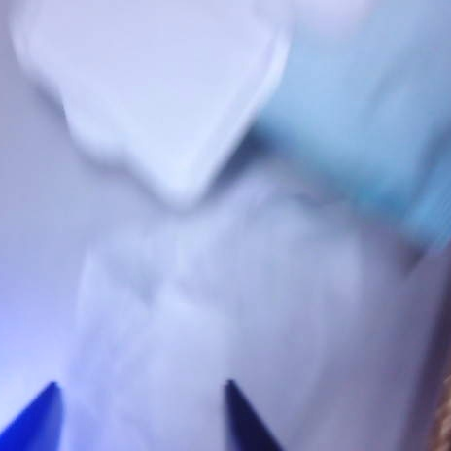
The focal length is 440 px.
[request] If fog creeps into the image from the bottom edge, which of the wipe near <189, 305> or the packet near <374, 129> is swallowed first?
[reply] The wipe.
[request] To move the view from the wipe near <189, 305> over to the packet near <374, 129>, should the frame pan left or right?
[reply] Right.
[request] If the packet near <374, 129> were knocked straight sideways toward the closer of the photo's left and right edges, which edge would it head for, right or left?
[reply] Right.
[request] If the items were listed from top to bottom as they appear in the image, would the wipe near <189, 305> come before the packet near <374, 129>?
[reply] No.
